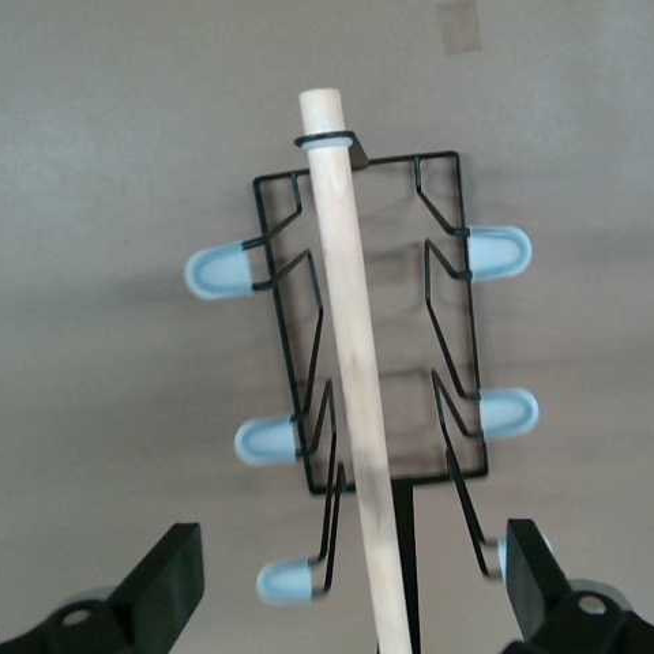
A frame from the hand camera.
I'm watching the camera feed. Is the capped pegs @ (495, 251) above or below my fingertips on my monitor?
In the picture, the capped pegs @ (495, 251) is above the fingertips.

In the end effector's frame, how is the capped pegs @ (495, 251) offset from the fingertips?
Move the gripper 5.1 cm to the right, 9.0 cm up and 4.8 cm forward.

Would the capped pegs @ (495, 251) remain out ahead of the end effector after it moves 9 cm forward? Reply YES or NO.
NO

